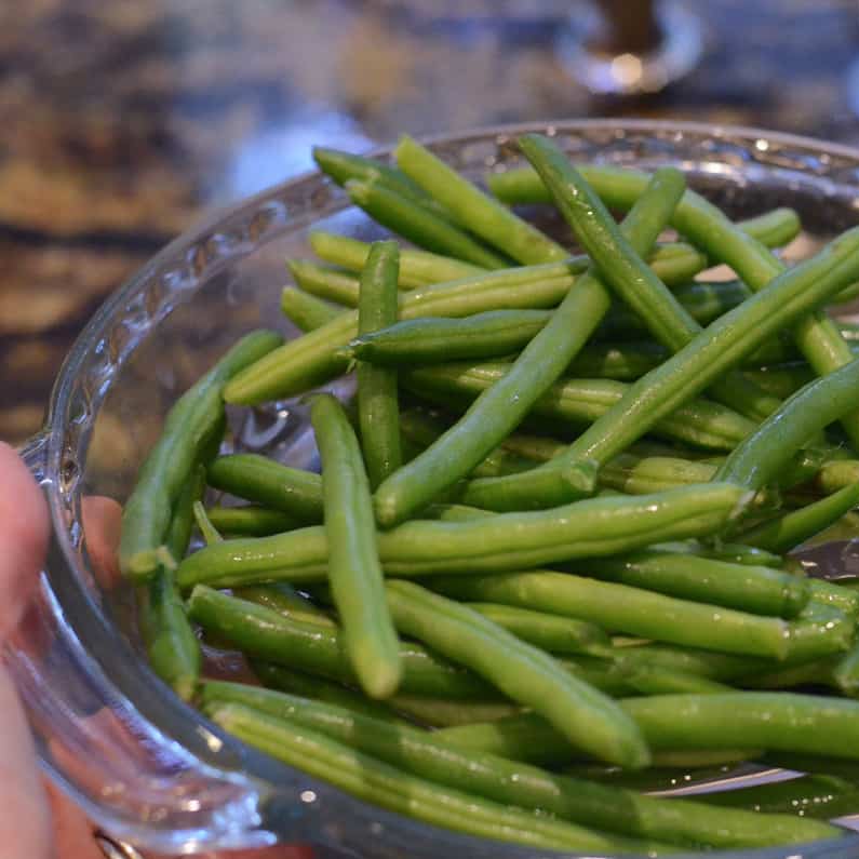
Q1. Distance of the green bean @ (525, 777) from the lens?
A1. From the viewpoint of this photo, the green bean @ (525, 777) is 339 millimeters away.

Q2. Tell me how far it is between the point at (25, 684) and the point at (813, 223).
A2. As the crow flies, the point at (25, 684) to the point at (813, 223) is 220 millimeters.

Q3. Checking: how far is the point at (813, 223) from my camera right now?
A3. Along the camera's viewing axis, the point at (813, 223) is 476 millimeters out.

